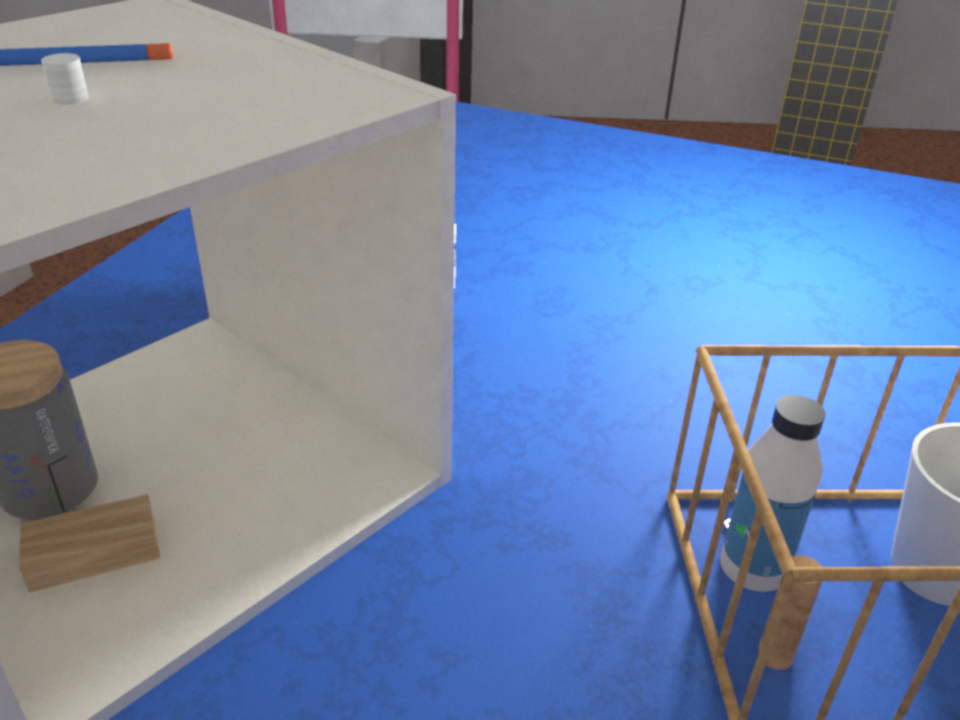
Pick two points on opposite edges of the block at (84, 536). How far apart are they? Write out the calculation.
True size ≈ 4.7 cm
Opposite edges: (78, 510), (94, 575)
Apparent size = √((94 − 78)² + (575 − 510)²) = 67 px
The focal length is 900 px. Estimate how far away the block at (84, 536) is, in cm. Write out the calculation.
Depth = focal length × true size ÷ apparent size = 900 × 4.7 ÷ 67 = 63.1 cm
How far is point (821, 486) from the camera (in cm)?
71.1
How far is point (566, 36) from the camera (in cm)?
317.7
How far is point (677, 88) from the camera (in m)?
3.27
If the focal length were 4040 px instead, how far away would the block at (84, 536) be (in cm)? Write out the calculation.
Depth = focal length × true size ÷ apparent size = 4040 × 4.7 ÷ 67 = 283.4 cm
